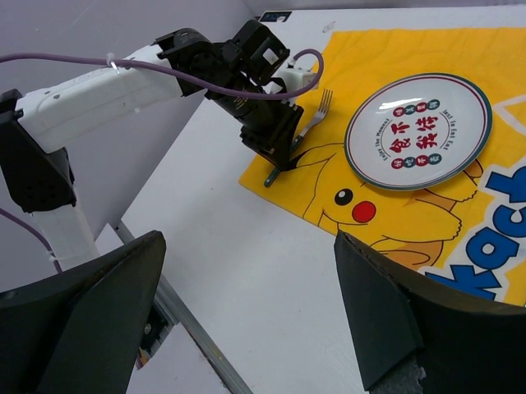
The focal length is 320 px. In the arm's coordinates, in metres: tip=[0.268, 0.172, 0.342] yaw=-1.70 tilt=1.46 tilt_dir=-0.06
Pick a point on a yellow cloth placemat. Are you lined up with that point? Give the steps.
Yellow cloth placemat: at (457, 230)
Spot straight below the gripper: (405, 335)
Offset right in the image ≈ 0.088 m
Offset up in the image ≈ 0.114 m
Image right, in the arm's axes = (cos(yaw), sin(yaw)) = (cos(-1.70), sin(-1.70)) = (-0.129, -0.992)
Image up, in the arm's axes = (-sin(yaw), cos(yaw)) = (0.992, -0.129)
Move = offset right × image right + offset up × image up = 0.088 × (-0.129, -0.992) + 0.114 × (0.992, -0.129) = (0.102, -0.102) m
New position = tip + move = (0.268, 0.172) + (0.102, -0.102) = (0.370, 0.070) m
Length of the move = √(0.102² + (-0.102)²) = 0.144 m
Lined up (within 0.02 m)? 0.144 ≥ 0.02, so no
